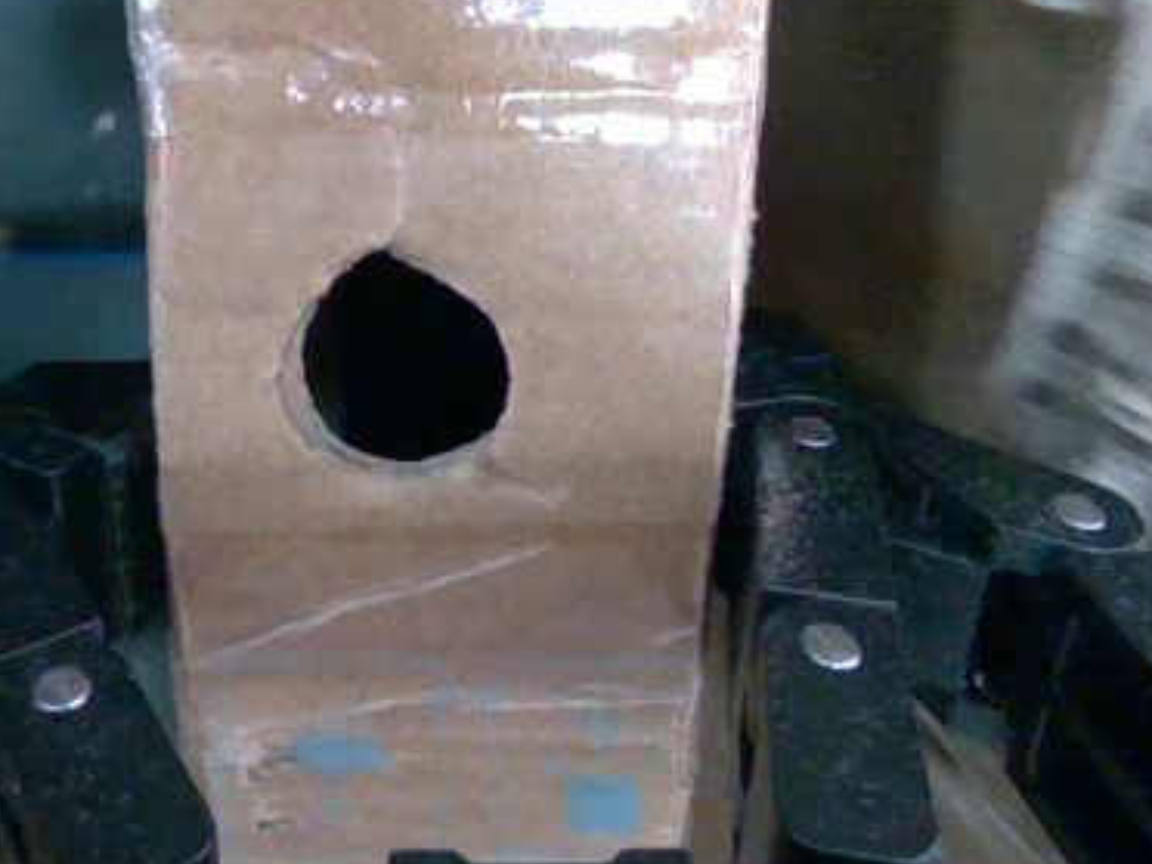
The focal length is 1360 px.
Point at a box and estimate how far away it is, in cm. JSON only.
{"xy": [444, 153], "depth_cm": 10.7}
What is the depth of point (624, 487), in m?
0.12
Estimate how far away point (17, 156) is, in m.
0.26
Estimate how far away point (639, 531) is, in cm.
11.7
